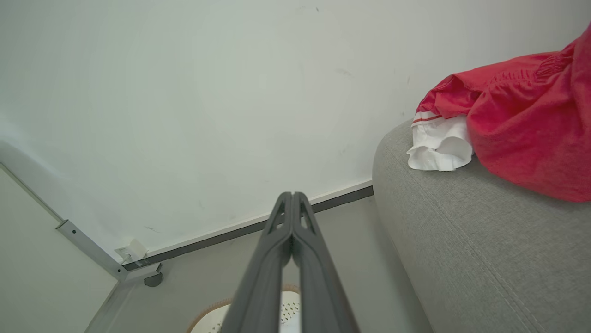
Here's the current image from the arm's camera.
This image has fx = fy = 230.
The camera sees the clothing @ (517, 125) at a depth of 7.7 inches.
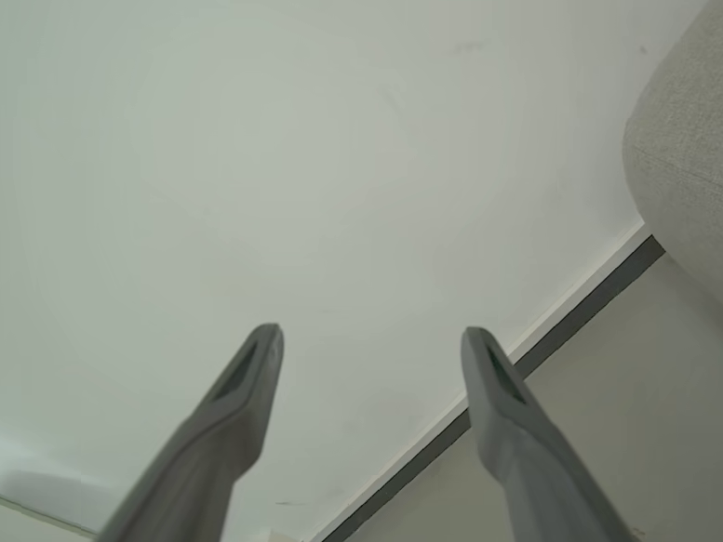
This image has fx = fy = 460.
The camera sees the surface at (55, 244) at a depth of 27.7 inches.
